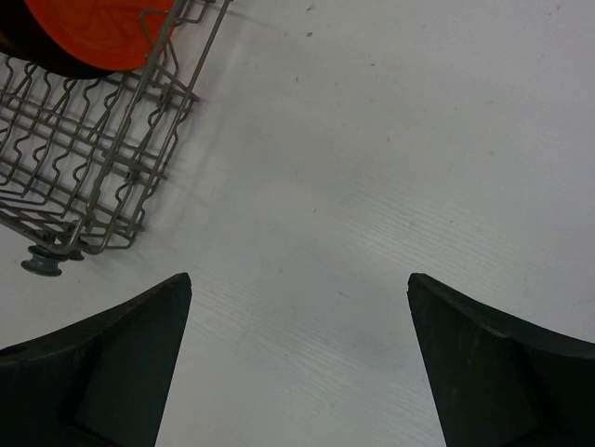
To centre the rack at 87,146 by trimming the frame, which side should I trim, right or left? right
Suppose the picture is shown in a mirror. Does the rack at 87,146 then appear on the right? yes
